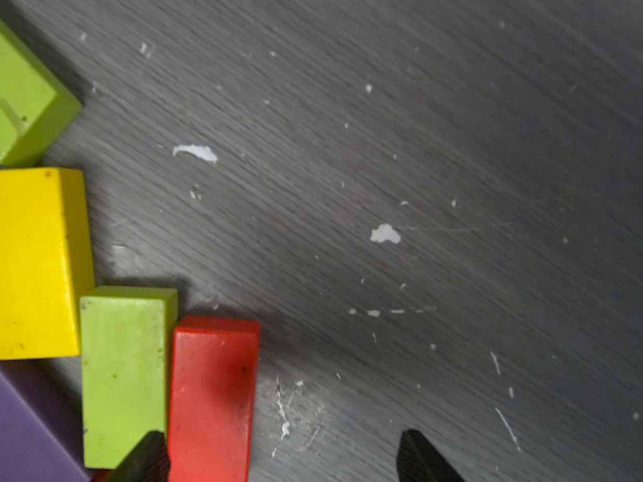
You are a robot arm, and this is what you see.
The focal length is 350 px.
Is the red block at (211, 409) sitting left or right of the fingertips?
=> left
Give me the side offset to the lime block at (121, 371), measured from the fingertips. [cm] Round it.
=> left: 6
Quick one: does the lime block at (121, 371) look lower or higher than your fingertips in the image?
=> higher
